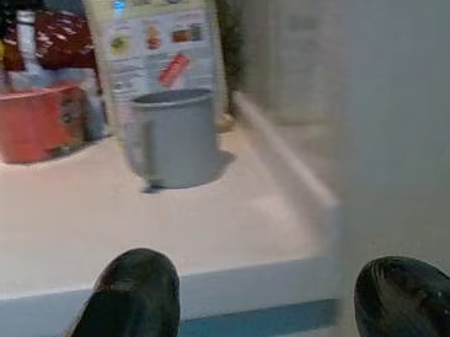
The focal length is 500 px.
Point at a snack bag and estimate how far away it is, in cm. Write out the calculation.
Pixel: (153, 21)
Endpoints: (96, 43), (215, 20)
Span in pixels = sqrt((215 - 96)^2 + (43 - 20)^2) = 121 px
True span ≈ 13.8 cm
Depth = focal length * true span / span in pixels = 500 * 13.8 / 121 = 57.0 cm
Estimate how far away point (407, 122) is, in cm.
29.0
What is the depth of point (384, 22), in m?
0.265
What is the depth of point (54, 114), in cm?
57.7
